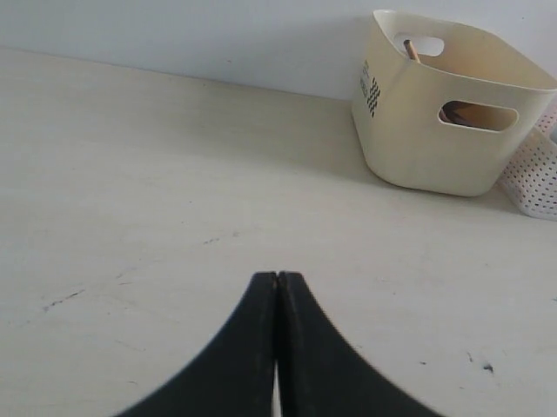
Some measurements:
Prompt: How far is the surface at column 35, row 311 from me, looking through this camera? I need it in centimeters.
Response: The camera is 29.4 cm from the surface at column 35, row 311.

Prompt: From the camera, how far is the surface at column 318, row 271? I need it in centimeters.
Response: I'd say 36.6 cm.

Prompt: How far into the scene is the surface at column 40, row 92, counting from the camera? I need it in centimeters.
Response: Around 53.8 cm.

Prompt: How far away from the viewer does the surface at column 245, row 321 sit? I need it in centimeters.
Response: About 8.8 cm.

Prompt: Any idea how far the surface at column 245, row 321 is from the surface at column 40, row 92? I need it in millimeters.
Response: Around 554 mm, point to point.

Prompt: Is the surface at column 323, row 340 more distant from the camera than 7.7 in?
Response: no

